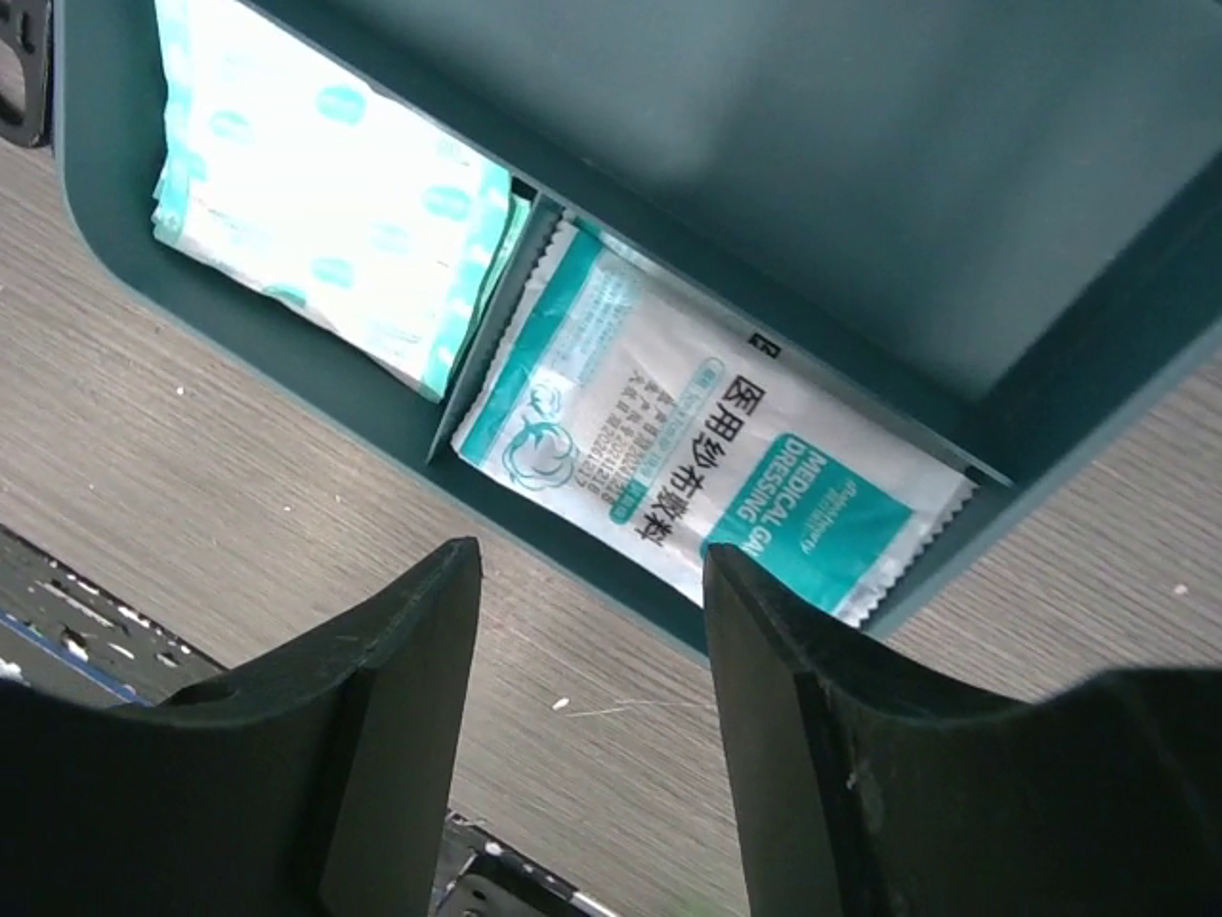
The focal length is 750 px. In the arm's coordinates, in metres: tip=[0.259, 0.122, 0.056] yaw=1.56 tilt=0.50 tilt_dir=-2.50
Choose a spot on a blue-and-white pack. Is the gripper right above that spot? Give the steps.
Blue-and-white pack: at (652, 421)
Where the gripper would land: (624, 500)
Gap right in the picture ~ 0.005 m
Gap up in the picture ~ 0.018 m
Picture right, in the arm's axes = (cos(yaw), sin(yaw)) = (cos(1.56), sin(1.56)) = (0.011, 1.000)
Picture up, in the arm's axes = (-sin(yaw), cos(yaw)) = (-1.000, 0.011)
Move = gap right * picture right + gap up * picture up = 0.005 * (0.011, 1.000) + 0.018 * (-1.000, 0.011) = (-0.018, 0.005) m
Goal = tip + move = (0.259, 0.122) + (-0.018, 0.005) = (0.241, 0.127) m
Distance to move = sqrt((-0.018)**2 + 0.005**2) = 0.019 m
Lined up (within 0.02 m)? 0.019 < 0.02, so yes
